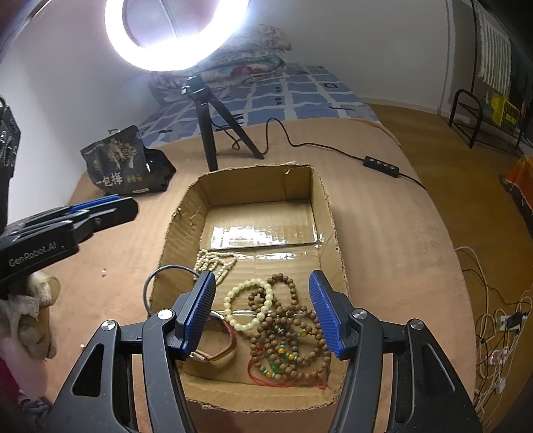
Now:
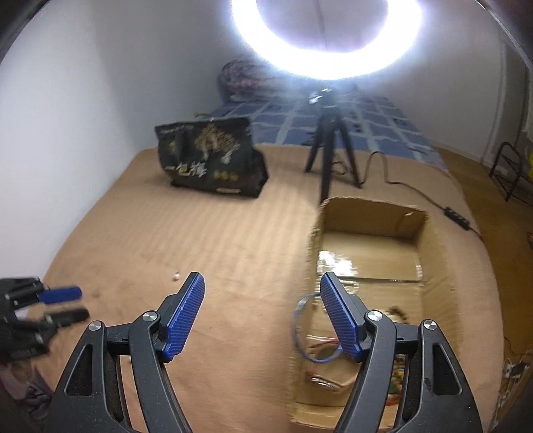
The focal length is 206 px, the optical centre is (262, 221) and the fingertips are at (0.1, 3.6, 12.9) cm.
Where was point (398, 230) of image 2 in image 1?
[287, 192]
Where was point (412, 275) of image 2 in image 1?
[307, 238]
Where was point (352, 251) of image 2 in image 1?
[236, 222]
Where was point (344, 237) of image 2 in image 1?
[229, 210]
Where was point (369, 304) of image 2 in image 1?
[250, 274]
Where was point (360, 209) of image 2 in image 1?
[235, 179]
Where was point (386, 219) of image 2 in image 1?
[268, 183]
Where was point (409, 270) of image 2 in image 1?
[303, 232]
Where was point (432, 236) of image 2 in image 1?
[318, 191]
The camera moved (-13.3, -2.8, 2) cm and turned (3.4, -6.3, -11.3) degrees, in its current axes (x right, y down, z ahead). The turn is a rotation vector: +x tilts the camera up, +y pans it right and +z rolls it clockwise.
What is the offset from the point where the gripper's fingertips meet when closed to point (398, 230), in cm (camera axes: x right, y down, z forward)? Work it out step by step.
Same point in image 1: (287, 192)
Lens distortion: too large to triangulate
Depth ≈ 25.8 cm
Right of the camera ≈ 20.4 cm
Down from the camera ≈ 1.3 cm
From the fingertips = (right, down, depth) - fingertips = (20.4, 1.3, 25.8) - (0.1, 3.6, 12.9) = (20.3, -2.3, 12.9) cm
Is that point where the fingertips would close? no
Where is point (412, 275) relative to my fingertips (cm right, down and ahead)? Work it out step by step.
Same point in image 1: (307, 238)
Lens distortion: too large to triangulate
Depth ≈ 22.1 cm
Right of the camera ≈ 20.7 cm
Down from the camera ≈ 7.5 cm
From the fingertips = (right, down, depth) - fingertips = (20.7, 7.5, 22.1) - (0.1, 3.6, 12.9) = (20.6, 3.9, 9.2) cm
Is that point where the fingertips would close? no
